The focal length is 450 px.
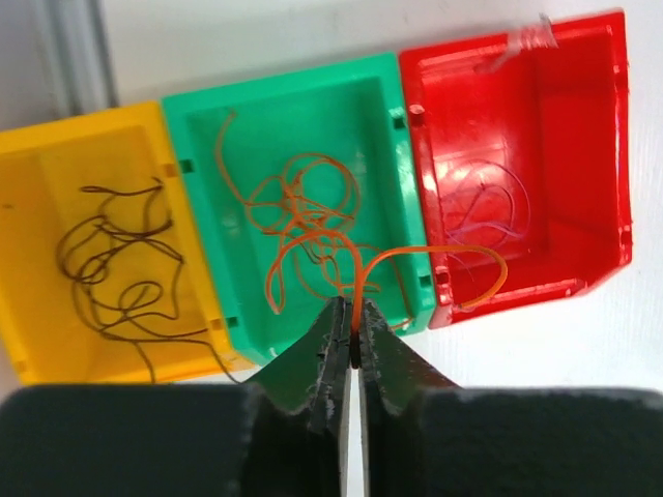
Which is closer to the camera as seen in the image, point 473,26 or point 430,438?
point 430,438

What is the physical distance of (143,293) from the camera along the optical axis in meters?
0.325

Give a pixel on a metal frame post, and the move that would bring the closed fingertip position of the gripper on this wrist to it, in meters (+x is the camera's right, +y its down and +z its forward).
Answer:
(70, 52), offset (-0.185, -0.153, 0.166)

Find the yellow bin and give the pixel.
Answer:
[8, 166]

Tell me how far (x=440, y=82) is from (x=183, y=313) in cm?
24.0

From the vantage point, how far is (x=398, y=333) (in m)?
0.300

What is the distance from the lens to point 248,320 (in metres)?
0.268

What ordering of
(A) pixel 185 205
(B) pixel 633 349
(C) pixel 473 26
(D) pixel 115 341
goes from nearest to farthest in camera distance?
1. (A) pixel 185 205
2. (C) pixel 473 26
3. (D) pixel 115 341
4. (B) pixel 633 349

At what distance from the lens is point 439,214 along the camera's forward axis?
0.805 feet

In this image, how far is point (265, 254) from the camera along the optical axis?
1.067ft

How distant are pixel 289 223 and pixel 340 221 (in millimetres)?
36

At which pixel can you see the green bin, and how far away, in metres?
(278,98), 0.233 metres

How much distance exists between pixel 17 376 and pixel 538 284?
0.335 m

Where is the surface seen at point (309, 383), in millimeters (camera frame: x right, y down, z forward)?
(-4, 23, 78)

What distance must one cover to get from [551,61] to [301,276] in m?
0.219

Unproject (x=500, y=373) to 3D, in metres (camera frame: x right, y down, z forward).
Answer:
(0.139, 0.103, 0.360)

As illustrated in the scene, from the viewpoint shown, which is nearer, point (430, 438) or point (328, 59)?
point (430, 438)

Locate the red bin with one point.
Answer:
[588, 93]

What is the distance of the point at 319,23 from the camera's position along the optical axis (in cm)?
29.1

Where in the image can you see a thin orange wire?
[433, 251]

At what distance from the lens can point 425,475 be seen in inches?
1.14

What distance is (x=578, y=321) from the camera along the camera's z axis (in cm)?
34.8
